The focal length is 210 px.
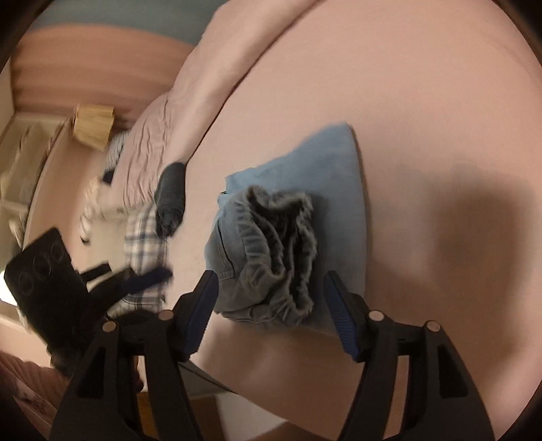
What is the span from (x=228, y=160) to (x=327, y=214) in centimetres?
28.9

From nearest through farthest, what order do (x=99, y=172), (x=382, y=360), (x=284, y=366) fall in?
1. (x=382, y=360)
2. (x=284, y=366)
3. (x=99, y=172)

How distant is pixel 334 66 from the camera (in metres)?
0.211

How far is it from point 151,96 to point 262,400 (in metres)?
1.675

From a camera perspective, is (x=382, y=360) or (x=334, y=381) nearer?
(x=382, y=360)

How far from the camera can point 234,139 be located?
0.406 metres

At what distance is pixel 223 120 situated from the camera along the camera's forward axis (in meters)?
0.482

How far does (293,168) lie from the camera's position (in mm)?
233

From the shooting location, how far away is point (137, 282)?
5.71 inches

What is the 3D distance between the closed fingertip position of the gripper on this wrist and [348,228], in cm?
8.6

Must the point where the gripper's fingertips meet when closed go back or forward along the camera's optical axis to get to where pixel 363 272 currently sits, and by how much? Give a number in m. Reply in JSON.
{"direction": "forward", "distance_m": 0.030}

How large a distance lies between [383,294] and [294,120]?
0.241m

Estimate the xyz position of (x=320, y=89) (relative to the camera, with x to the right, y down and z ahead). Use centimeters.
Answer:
(6.1, -17.2, 22.9)

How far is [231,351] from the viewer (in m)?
0.322

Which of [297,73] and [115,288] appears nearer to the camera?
[115,288]

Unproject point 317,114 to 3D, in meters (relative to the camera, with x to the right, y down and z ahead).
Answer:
(0.054, -0.132, 0.231)

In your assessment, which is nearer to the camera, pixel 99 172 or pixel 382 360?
pixel 382 360

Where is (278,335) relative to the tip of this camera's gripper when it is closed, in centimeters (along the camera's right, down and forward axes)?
(0.4, 11.0, 10.9)

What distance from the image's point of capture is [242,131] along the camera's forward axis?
1.258 ft

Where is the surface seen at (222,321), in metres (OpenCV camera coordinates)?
(-0.099, 0.189, 0.355)

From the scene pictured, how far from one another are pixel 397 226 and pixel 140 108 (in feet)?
5.545

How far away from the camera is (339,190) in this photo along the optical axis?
18.8 centimetres

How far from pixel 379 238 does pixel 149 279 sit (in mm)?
201

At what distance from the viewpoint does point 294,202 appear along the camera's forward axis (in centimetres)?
19.1

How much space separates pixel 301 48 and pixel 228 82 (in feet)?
0.709

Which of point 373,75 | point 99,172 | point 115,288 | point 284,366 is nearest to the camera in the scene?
point 115,288

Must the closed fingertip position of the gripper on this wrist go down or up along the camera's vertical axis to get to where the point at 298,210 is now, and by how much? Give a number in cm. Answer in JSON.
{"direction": "up", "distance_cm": 4.7}
